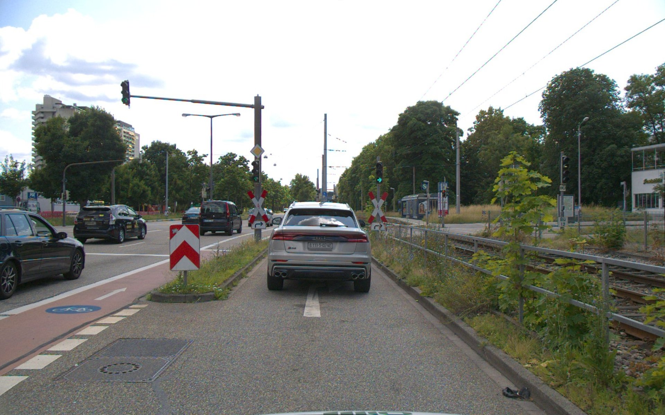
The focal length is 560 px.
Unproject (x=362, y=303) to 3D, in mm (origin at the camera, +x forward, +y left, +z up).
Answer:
(9346, -402, -1592)

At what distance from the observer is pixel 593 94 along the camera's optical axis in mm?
67805

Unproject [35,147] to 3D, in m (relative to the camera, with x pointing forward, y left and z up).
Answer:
(56.25, 30.42, 5.42)

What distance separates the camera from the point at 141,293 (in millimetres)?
9959

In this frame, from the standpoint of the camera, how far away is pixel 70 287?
10.6m

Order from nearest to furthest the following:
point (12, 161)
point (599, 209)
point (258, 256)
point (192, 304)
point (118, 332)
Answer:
point (118, 332)
point (192, 304)
point (258, 256)
point (599, 209)
point (12, 161)

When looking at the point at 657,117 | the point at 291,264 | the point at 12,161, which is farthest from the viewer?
the point at 657,117

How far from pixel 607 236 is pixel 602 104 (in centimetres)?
5373

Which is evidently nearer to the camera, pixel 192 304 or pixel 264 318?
pixel 264 318

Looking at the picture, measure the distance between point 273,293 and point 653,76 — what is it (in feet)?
244

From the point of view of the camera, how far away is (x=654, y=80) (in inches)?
2791

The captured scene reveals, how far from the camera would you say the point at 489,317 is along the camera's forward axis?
699 cm

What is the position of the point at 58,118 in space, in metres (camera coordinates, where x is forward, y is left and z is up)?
(56.62, 28.31, 8.25)

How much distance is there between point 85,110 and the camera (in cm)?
6227

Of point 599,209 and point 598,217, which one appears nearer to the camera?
point 598,217

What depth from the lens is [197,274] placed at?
36.7 ft

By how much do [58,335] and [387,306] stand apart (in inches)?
192

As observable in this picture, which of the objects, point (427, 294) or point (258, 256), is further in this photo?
point (258, 256)

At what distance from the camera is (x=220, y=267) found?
11.7 metres

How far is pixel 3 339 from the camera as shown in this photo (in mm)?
6250

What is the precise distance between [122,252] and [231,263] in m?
7.96

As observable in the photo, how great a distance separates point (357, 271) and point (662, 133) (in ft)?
245

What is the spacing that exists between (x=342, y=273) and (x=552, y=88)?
228 ft
